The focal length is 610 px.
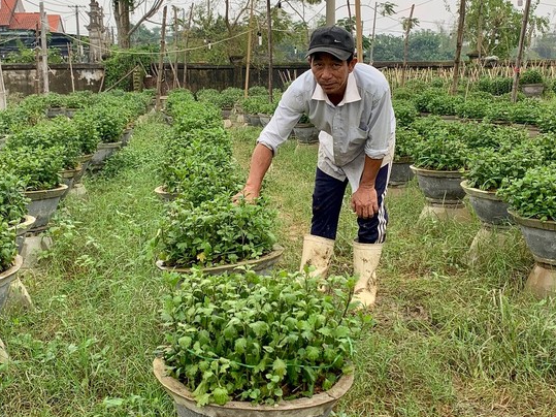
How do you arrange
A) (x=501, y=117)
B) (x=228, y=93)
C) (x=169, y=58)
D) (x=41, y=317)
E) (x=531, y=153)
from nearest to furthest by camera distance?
1. (x=41, y=317)
2. (x=531, y=153)
3. (x=501, y=117)
4. (x=228, y=93)
5. (x=169, y=58)

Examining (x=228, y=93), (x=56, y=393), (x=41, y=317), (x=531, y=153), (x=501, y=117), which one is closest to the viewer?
(x=56, y=393)

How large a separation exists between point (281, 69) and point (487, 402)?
26.4 metres

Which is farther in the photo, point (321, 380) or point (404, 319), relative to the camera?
point (404, 319)

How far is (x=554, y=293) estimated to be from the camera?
162 inches

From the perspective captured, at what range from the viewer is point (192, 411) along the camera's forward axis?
212 cm

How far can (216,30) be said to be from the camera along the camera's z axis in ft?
105

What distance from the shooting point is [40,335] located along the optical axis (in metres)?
3.87

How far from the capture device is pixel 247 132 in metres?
14.3

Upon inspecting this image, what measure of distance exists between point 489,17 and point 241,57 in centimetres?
1125

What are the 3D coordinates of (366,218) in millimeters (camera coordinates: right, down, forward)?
(576, 64, 3976)

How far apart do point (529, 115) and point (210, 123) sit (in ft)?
16.7

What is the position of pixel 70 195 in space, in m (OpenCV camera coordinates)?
(-2.47, -0.15, 7.34)

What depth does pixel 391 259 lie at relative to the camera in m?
5.19

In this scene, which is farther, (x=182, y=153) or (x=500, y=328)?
(x=182, y=153)

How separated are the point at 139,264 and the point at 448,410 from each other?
279 cm

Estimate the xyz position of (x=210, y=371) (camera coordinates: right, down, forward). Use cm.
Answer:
(-22, 53, 200)

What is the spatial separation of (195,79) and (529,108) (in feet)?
65.6

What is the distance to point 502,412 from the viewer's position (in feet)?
9.96

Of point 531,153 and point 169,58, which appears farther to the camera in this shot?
point 169,58

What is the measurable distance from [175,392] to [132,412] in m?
0.94

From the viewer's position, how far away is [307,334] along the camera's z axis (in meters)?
2.06

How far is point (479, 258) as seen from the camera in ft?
16.0
